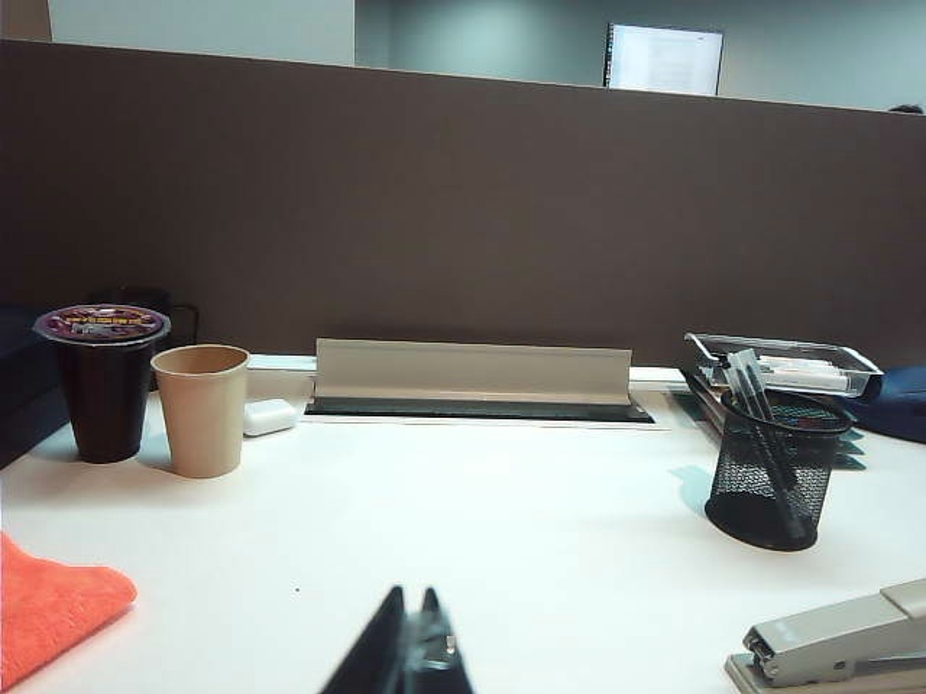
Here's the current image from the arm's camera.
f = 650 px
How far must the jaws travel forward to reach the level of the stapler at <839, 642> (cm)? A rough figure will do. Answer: 16cm
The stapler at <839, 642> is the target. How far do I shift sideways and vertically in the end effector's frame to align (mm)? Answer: right by 198mm and down by 222mm
